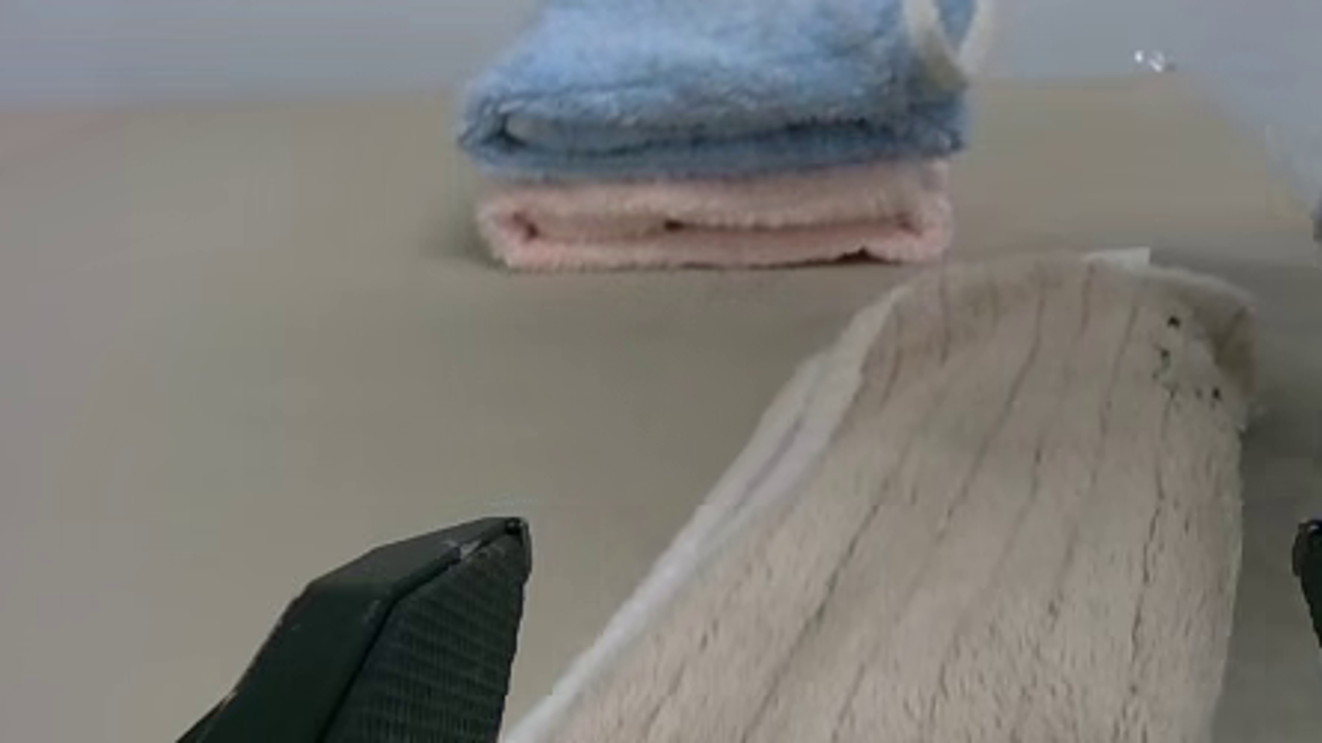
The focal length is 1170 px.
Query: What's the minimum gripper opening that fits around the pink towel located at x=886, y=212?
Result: 2.8 cm
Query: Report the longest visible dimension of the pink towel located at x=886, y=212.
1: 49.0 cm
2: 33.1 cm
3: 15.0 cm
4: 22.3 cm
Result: 3
